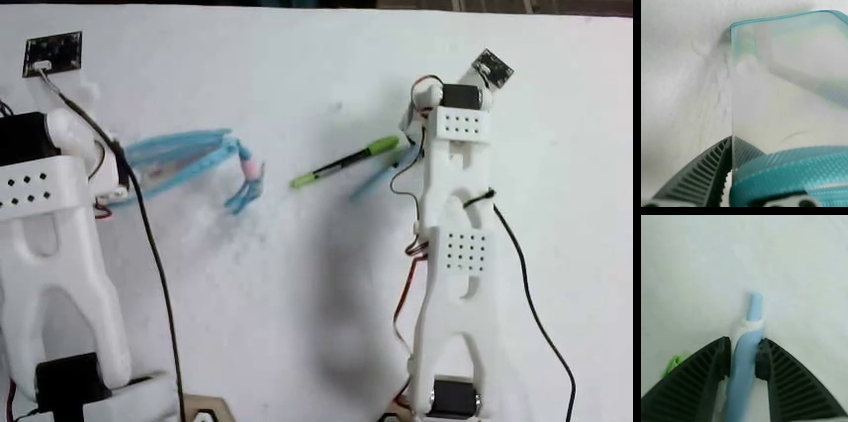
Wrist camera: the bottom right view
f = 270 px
Measured in 3D, the distance from the blue pen near [753, 308] to the surface at [719, 370] is 3.6 centimetres.
The blue pen near [753, 308] is at a depth of 13.8 centimetres.
The estimated depth of the surface at [806, 243] from the camera is 13.0 centimetres.
In camera coordinates, the surface at [836, 368] has a depth of 13.9 centimetres.
The real-world distance between the surface at [806, 243] and the surface at [817, 265] is approximately 1.2 centimetres.
